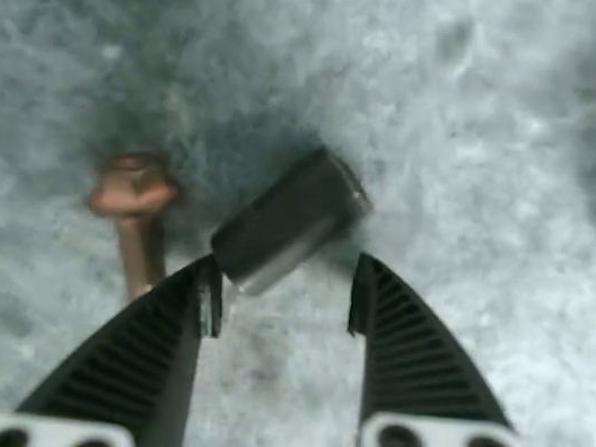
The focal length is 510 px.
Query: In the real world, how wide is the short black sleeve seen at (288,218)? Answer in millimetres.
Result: 18 millimetres
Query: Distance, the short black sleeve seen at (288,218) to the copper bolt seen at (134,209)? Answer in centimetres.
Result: 3.7 centimetres
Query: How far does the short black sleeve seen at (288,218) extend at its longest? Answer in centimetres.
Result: 3.6 centimetres
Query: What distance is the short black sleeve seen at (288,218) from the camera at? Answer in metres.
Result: 0.112 metres
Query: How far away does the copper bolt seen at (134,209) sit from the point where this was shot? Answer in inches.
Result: 4.7 inches
